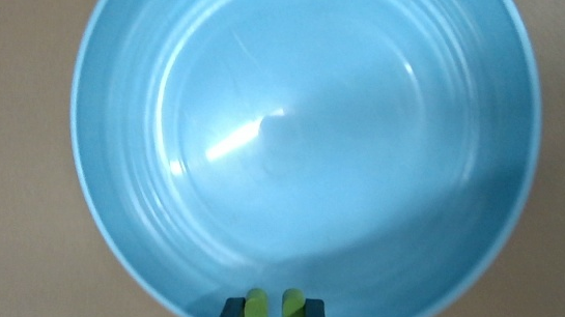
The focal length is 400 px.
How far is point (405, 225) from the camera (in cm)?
19.0
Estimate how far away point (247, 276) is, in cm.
19.9
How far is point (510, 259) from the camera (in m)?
0.197
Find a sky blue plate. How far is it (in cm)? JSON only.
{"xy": [306, 131], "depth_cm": 19.1}
